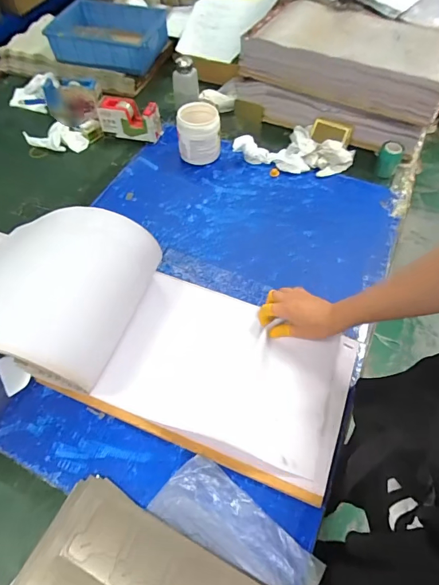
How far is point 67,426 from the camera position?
57.7 cm

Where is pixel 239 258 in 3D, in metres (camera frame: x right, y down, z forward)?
(0.040, -0.067, 0.753)

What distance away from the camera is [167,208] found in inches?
32.63

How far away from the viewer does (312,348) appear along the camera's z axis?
2.097ft

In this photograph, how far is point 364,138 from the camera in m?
0.93

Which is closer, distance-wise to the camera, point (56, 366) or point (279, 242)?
point (56, 366)

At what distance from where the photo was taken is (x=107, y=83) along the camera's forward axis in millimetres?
1022

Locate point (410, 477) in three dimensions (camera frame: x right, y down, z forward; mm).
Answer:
(179, 173, 358)

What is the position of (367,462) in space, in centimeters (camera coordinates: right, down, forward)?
(16.1, 18.6, 41.7)

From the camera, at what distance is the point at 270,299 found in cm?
63.8

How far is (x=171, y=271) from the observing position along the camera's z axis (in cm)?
73.9

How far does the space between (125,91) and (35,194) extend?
41.7cm

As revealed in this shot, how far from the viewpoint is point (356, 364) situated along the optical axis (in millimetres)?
634

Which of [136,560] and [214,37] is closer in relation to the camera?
[136,560]

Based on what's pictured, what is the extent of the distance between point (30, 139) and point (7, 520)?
81.5 cm

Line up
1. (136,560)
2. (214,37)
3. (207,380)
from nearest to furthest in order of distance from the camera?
(136,560) < (207,380) < (214,37)

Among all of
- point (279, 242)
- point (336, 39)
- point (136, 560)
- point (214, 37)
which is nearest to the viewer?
point (136, 560)

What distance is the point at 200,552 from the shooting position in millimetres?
483

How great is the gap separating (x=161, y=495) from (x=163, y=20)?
113.6 centimetres

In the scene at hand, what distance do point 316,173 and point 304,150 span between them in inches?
2.39

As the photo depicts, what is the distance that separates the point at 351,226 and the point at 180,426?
532 mm

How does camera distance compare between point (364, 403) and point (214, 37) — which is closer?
point (364, 403)

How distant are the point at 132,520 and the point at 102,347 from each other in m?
0.25
